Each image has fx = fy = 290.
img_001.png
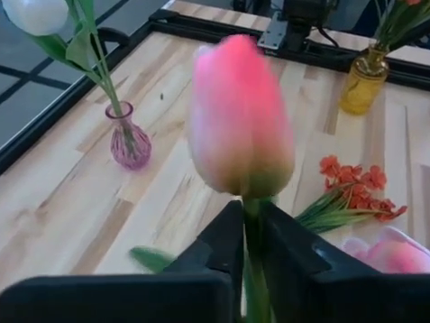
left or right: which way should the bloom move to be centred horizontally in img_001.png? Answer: right
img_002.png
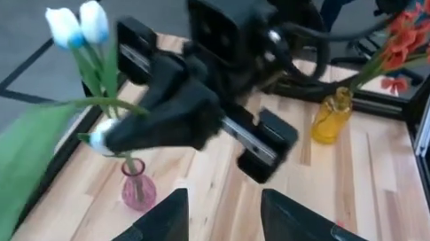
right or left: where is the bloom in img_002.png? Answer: right
